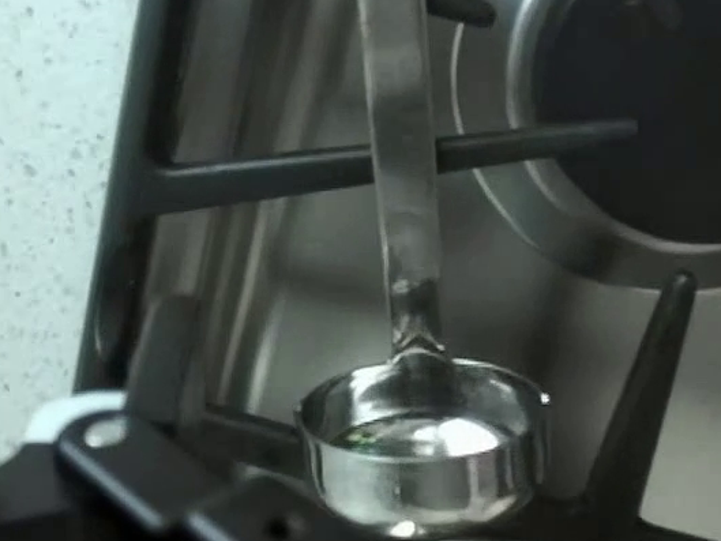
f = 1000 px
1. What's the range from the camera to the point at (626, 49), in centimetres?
Estimated at 26.9 centimetres.
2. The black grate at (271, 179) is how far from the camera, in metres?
About 0.250 metres.
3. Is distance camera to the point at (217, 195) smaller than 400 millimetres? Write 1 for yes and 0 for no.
1
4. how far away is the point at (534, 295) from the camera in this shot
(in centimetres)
Its depth is about 30.9 centimetres.
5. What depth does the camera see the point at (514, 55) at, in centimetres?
The camera is 27.9 centimetres from the point at (514, 55).
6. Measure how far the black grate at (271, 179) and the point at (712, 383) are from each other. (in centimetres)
They're about 14.8 centimetres apart.
